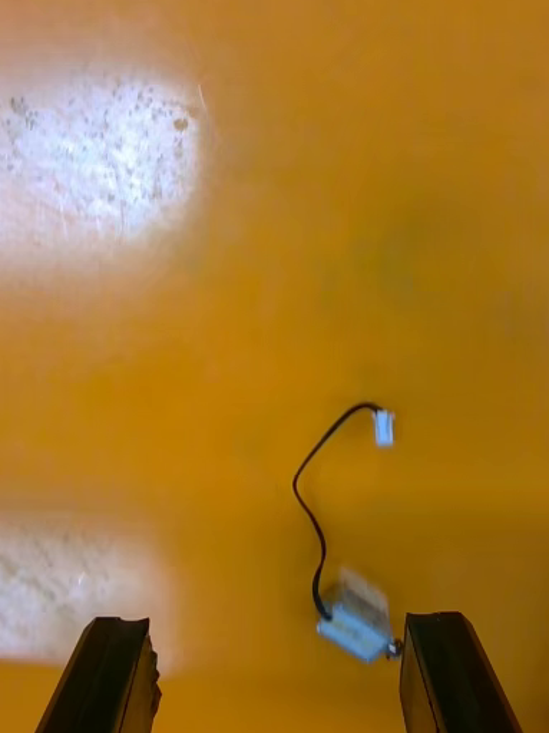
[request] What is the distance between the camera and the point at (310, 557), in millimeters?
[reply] 164 mm
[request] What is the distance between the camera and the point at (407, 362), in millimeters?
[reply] 151 mm
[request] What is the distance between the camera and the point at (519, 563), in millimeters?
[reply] 164 mm
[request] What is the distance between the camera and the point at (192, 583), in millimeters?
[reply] 166 mm
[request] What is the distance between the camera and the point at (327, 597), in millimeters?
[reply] 167 mm
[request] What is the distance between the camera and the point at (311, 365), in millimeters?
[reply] 152 mm
